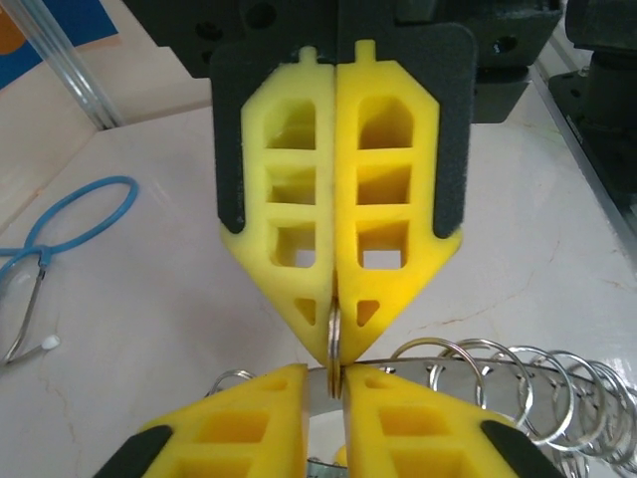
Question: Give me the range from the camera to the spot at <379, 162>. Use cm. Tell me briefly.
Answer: The spot at <379, 162> has a depth from the camera of 7.7 centimetres.

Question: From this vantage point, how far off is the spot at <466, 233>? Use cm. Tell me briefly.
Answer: Measured from the camera, the spot at <466, 233> is 31.3 centimetres away.

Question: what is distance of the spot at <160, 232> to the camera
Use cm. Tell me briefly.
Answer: From where the picture was taken, the spot at <160, 232> is about 43.6 centimetres away.

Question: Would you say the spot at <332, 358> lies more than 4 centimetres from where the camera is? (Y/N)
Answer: Y

